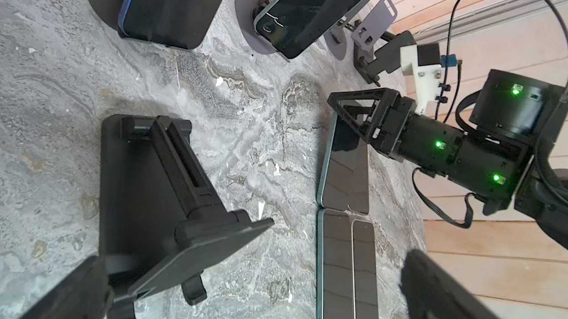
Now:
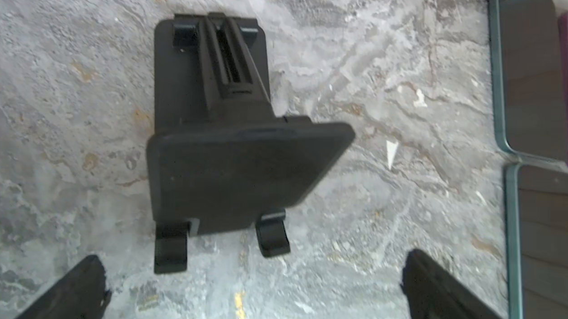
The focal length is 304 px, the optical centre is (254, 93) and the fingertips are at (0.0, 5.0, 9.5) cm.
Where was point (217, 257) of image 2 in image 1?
[147, 313]
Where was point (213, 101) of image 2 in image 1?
[188, 204]
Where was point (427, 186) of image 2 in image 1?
[279, 231]
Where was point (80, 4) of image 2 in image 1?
[33, 95]
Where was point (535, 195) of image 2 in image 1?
[331, 224]
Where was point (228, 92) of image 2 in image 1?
[197, 196]
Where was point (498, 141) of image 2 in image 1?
[316, 197]
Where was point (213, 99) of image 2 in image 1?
[187, 202]
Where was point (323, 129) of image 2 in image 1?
[261, 224]
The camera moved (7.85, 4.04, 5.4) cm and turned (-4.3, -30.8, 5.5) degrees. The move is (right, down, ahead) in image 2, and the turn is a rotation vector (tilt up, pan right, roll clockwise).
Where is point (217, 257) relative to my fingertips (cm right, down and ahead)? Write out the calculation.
In image 1: (147, 313)
Lens distortion: small
With the camera's turn undone = (147, 313) rotated by (4.3, 30.8, -5.5) degrees = (335, 277)
Disparity in x = 335 - 217 = 118 px
Pixels from centre = 335 - 254 = 81 px
Depth = (focal length * move right - pixels from centre * move ahead) / disparity = (304 * 7.85 - 81 * 5.4) / 118 = (2386.4 - 437.4) / 118 = 1949 / 118 = 16.5 cm
Right of the camera: about -2.0 cm
Down from the camera: about 8.3 cm
From the fingertips = (right, down, depth) - fingertips = (-2.0, 8.3, 16.5) - (0.0, 5.0, 9.5) = (-2.0, 3.3, 7.0) cm
Between the fingers? no
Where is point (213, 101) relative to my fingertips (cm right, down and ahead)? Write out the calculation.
In image 1: (188, 204)
Lens distortion: small
With the camera's turn undone = (188, 204) rotated by (4.3, 30.8, -5.5) degrees = (366, 180)
Disparity in x = 366 - 213 = 153 px
Pixels from centre = 366 - 254 = 112 px
Depth = (focal length * move right - pixels from centre * move ahead) / disparity = (304 * 7.85 - 112 * 5.4) / 153 = (2386.4 - 604.8) / 153 = 1781.6 / 153 = 11.6 cm
Right of the camera = (x - centre x) * depth / focal length = (213 - 254) * 11.6 / 304 = -1.6 cm
Down from the camera = (y - centre y) * depth / focal length = (101 - 93) * 11.6 / 304 = 0.3 cm
From the fingertips = (right, down, depth) - fingertips = (-1.6, 0.3, 11.6) - (0.0, 5.0, 9.5) = (-1.6, -4.7, 2.1) cm
Between the fingers? no
